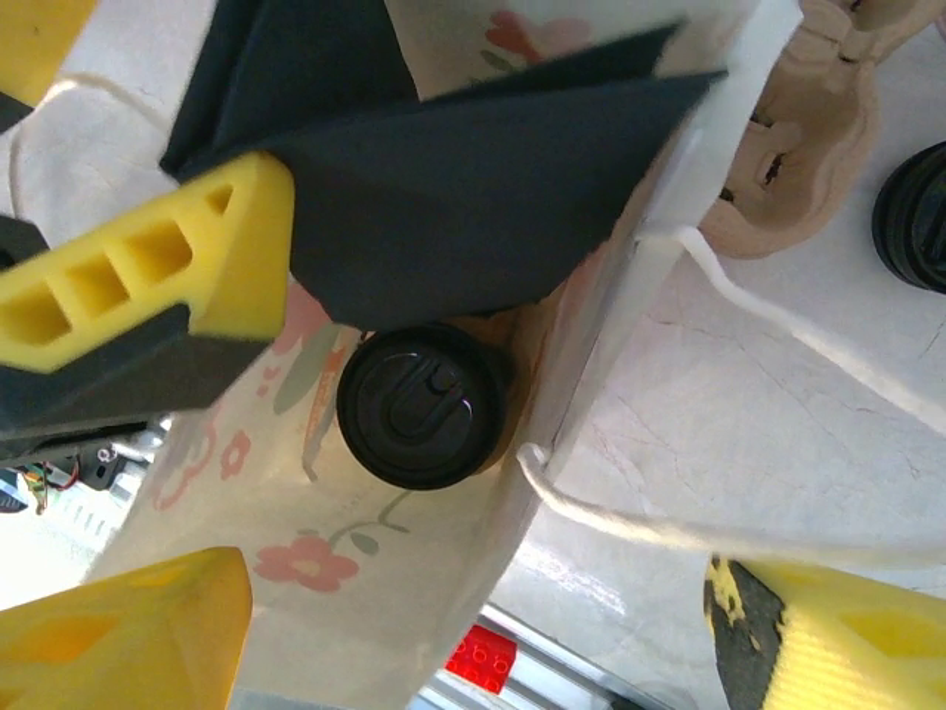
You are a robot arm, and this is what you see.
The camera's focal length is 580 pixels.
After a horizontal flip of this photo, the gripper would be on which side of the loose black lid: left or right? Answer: right
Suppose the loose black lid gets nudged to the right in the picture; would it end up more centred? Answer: no
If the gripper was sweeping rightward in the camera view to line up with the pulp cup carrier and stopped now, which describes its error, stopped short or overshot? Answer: stopped short
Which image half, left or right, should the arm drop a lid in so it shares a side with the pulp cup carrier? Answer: right
